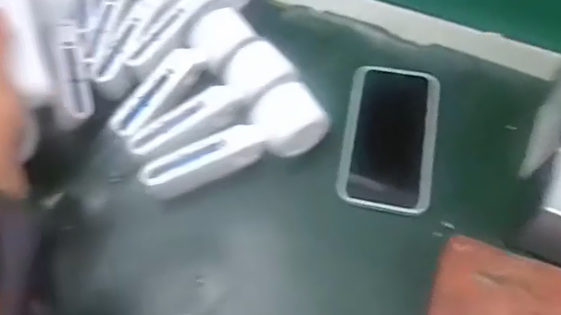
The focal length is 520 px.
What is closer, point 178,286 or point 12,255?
point 12,255

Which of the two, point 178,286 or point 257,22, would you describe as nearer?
point 178,286

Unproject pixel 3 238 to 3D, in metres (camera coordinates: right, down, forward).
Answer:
(-0.168, 0.049, 0.303)

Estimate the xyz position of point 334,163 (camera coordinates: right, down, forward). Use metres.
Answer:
(0.047, 0.004, 0.471)

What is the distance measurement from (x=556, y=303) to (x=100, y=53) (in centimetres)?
43.9

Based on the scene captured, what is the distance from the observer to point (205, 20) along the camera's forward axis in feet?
1.663

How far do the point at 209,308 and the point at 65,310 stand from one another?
11.8cm

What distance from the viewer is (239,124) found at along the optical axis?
0.463m

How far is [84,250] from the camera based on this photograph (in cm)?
44.1

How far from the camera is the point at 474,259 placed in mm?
403

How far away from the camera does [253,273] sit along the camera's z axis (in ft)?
1.422

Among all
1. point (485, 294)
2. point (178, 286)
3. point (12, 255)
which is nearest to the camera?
point (12, 255)

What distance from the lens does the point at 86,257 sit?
43.9 centimetres

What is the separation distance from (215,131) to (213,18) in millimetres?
127

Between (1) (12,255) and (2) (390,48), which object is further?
(2) (390,48)

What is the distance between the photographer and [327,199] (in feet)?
1.500

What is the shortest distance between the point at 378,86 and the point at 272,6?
0.149 metres

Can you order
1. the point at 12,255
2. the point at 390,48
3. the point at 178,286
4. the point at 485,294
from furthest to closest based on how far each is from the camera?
the point at 390,48, the point at 178,286, the point at 485,294, the point at 12,255

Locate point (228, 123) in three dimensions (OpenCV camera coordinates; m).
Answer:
(-0.048, -0.031, 0.462)

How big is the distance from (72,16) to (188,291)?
296 millimetres

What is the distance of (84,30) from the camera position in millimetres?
503

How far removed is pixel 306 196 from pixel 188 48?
0.589ft

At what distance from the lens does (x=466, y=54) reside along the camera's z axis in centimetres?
52.6
